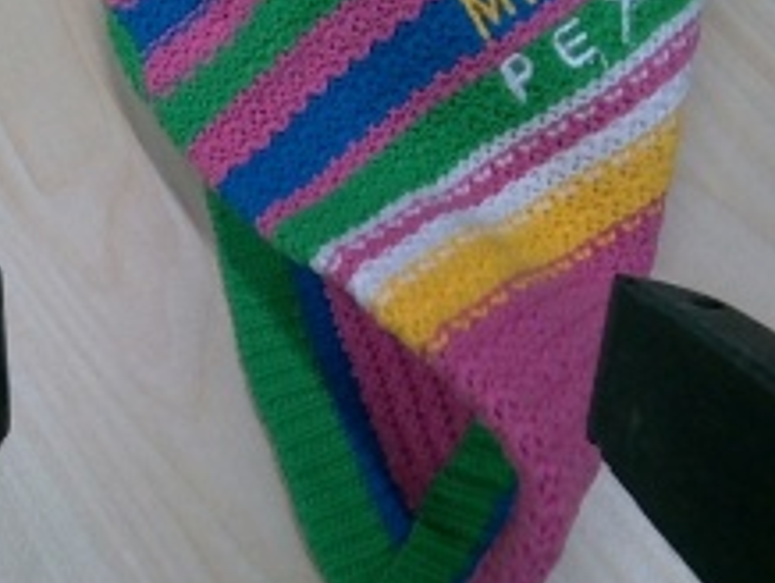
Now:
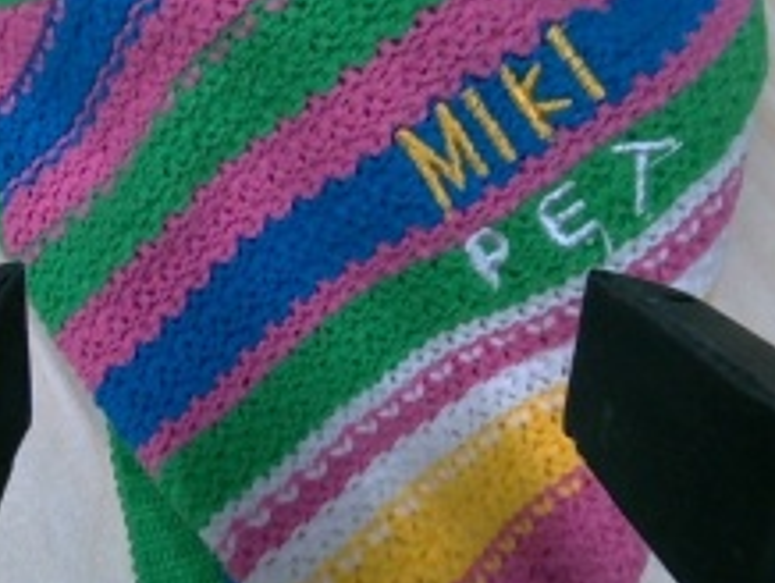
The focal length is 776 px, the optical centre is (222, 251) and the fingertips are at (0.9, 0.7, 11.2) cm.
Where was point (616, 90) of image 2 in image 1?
out of view
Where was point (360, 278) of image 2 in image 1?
[420, 103]
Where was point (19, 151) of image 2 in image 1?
[157, 22]
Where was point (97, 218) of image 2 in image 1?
[222, 61]
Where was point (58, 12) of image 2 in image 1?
out of view
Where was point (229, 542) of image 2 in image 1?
[336, 258]
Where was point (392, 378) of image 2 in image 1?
[445, 181]
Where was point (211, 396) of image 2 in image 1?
[309, 187]
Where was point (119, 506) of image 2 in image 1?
[225, 302]
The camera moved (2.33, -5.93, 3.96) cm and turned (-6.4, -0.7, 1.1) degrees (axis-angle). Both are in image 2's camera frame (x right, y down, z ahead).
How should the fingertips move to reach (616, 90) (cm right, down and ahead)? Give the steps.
Match in image 1: out of view, so can't triangulate
Estimated depth ≈ 12.2 cm
Right of the camera = (x − centre x) × depth / focal length = (616 − 222) × 12.2 / 776 = 6.2 cm
Down from the camera = (y − centre y) × depth / focal length = (90 − 251) × 12.2 / 776 = -2.5 cm
From the fingertips = (right, down, depth) − fingertips = (6.2, -2.5, 12.2) − (0.9, 0.7, 11.2) = (5.3, -3.2, 1.0) cm
Between the fingers? no
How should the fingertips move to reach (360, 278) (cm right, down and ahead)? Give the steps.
Match in image 1: (420, 103)
Lens distortion: small
Without the rotation = (420, 103) rotated by (6.4, 0.7, -1.1) degrees = (432, 6)
Shift in y = 6 − 278 = -272 px
Pixels from centre = 6 − 251 = -245 px
Depth = (focal length × move down − pixels from centre × move ahead) / shift = (776 × (-5.93) − (-245) × 3.96) / (-272) = (-4601.68 − (-970.2)) / (-272) = -3631.48 / (-272) = 13.4 cm
Right of the camera = (x − centre x) × depth / focal length = (360 − 222) × 13.4 / 776 = 2.4 cm
Down from the camera = (y − centre y) × depth / focal length = (278 − 251) × 13.4 / 776 = 0.5 cm
From the fingertips = (right, down, depth) − fingertips = (2.4, 0.5, 13.4) − (0.9, 0.7, 11.2) = (1.5, -0.2, 2.2) cm
Between the fingers? no
